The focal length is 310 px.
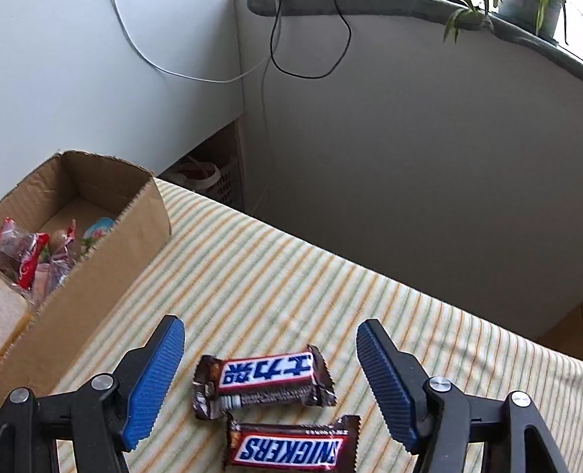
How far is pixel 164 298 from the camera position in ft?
0.688

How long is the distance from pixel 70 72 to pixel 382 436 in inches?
19.99

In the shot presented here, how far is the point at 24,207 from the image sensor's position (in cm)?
22.6

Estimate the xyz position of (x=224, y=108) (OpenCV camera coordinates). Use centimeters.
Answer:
(-14.2, -28.2, 62.0)

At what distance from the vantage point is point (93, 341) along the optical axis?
0.180m

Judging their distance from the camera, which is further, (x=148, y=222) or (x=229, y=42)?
(x=229, y=42)

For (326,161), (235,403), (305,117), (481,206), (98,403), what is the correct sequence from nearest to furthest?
(98,403), (235,403), (481,206), (305,117), (326,161)

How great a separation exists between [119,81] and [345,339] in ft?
1.500

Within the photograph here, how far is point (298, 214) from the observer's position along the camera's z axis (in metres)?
0.802

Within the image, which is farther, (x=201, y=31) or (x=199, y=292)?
(x=201, y=31)

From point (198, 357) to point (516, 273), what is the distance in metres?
0.682

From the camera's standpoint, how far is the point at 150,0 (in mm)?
332

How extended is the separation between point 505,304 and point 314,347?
694mm

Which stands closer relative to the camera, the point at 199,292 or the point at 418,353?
the point at 418,353

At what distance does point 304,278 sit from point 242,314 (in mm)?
53

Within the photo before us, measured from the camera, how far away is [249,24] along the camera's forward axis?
0.505 m

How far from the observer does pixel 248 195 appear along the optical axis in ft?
2.823

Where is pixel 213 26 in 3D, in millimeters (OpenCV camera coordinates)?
(-141, -406, 475)

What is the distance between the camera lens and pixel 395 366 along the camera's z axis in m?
0.083

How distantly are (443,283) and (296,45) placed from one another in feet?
2.064

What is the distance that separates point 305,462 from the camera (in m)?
0.126

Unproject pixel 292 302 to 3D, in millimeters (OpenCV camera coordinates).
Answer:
(1, 46, 211)

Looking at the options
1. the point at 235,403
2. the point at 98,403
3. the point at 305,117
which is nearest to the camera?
the point at 98,403
